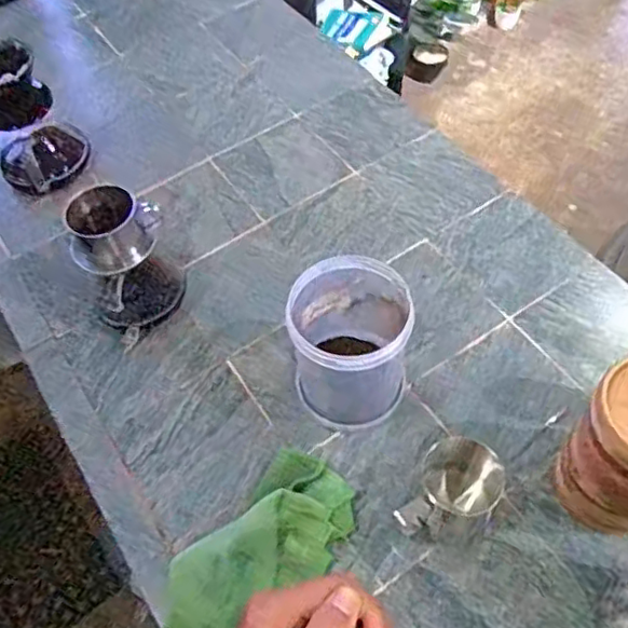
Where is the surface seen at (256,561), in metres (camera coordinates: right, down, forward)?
(-0.052, 0.223, 0.591)

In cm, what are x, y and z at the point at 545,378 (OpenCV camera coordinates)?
(25.6, 7.1, 72.6)

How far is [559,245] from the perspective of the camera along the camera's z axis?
83.2 centimetres

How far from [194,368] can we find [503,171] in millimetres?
1861

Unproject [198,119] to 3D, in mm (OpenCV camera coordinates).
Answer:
(-180, -302, 1017)

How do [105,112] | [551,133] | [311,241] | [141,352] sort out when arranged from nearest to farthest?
[141,352] < [311,241] < [105,112] < [551,133]

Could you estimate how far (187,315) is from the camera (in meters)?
0.784

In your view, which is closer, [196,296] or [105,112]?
[196,296]

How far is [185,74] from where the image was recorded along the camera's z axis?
107.4 centimetres

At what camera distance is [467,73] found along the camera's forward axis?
271.6cm

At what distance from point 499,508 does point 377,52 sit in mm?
1926

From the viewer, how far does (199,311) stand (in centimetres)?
78.8

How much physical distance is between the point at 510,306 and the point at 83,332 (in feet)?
1.675

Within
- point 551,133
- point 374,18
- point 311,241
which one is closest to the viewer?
point 311,241

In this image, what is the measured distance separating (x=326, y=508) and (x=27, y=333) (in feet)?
1.397

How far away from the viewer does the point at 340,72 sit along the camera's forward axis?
1.049 m

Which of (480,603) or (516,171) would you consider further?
(516,171)

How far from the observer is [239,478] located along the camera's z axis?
682 millimetres

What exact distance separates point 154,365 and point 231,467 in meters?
0.160

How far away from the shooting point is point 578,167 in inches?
92.38

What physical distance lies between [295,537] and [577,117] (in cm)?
241.8

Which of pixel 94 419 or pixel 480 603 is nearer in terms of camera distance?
pixel 480 603

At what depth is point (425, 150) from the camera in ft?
3.106
